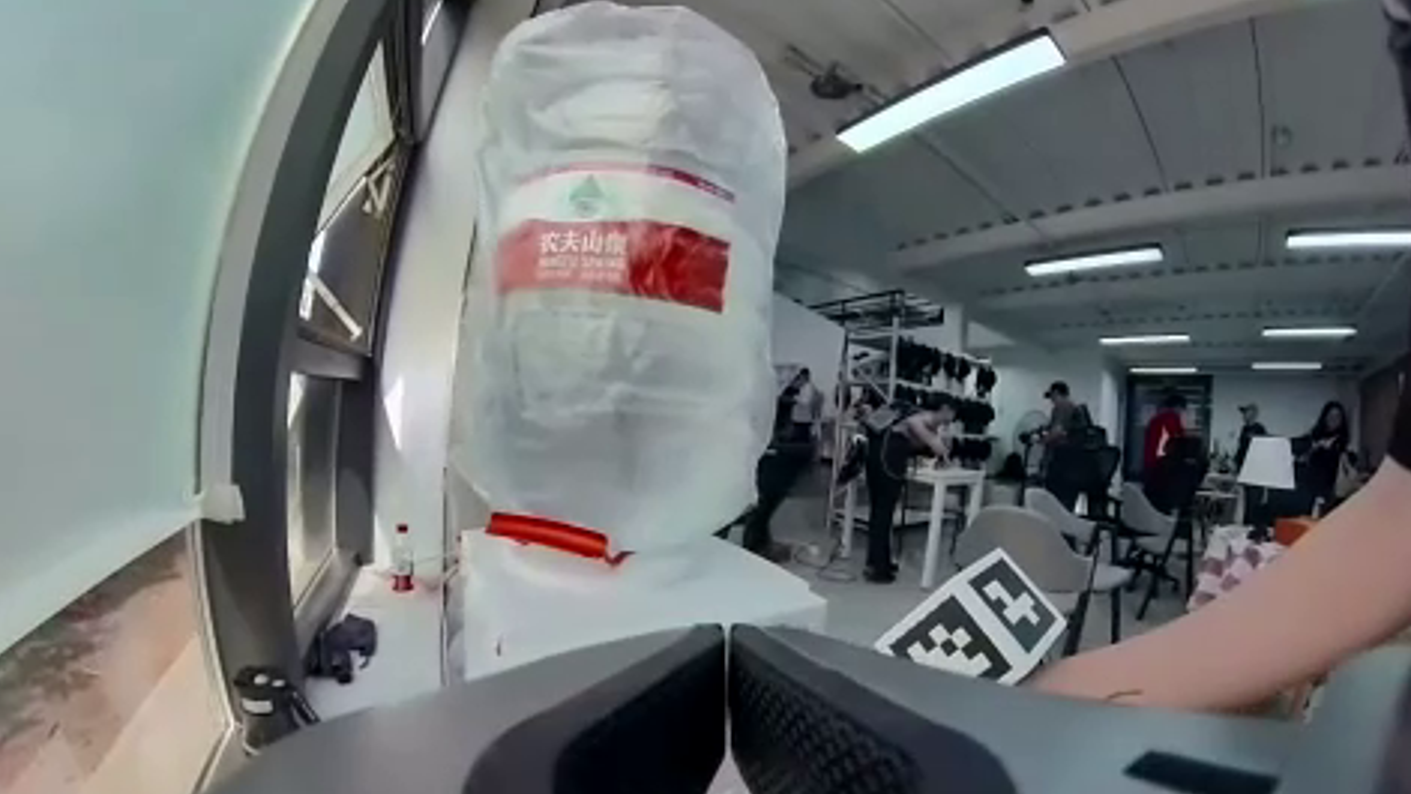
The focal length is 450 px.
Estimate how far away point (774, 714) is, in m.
0.085
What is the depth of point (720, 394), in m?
0.347
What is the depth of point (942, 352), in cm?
402.9
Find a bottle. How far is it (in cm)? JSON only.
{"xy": [624, 307], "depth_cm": 30.0}
